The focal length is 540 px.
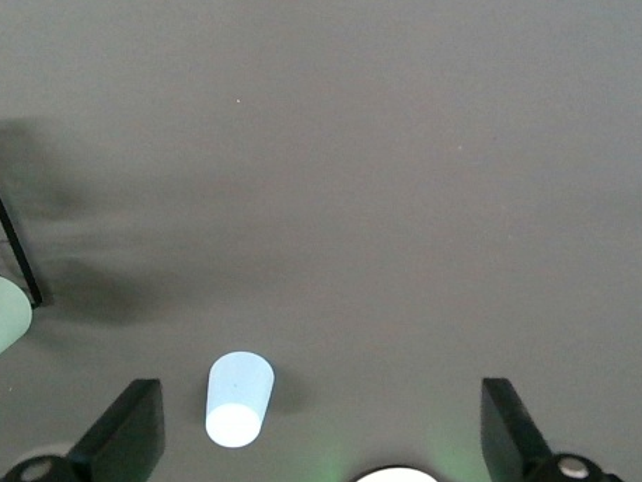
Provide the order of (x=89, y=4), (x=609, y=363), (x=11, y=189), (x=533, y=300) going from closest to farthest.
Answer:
(x=89, y=4), (x=11, y=189), (x=533, y=300), (x=609, y=363)

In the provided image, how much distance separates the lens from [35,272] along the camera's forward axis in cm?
59.9

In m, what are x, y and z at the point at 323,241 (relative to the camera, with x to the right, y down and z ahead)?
(0.003, 0.000, 0.597)

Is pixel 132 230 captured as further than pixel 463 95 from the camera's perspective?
Yes

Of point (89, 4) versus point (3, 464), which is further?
point (3, 464)

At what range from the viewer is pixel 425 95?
53.6 centimetres

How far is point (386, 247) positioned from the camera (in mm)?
603

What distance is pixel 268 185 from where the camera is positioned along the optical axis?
569 mm

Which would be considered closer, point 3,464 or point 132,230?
point 132,230

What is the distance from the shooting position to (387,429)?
706 millimetres

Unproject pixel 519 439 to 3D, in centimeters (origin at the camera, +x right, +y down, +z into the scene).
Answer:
(4.3, 4.3, 11.8)

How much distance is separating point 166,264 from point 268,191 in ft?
0.460

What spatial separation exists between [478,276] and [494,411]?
1.665ft

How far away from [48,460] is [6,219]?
1.742ft

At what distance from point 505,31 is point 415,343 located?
0.366 meters

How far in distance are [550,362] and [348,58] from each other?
450 mm

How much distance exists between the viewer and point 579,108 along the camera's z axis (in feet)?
1.794

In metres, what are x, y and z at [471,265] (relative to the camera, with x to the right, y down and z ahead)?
(0.173, 0.028, 0.617)

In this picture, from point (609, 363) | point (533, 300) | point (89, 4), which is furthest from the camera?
point (609, 363)

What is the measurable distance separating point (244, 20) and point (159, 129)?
137 mm

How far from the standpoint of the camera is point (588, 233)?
0.606 meters

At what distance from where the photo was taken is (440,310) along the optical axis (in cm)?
63.8

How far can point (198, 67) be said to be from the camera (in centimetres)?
51.8
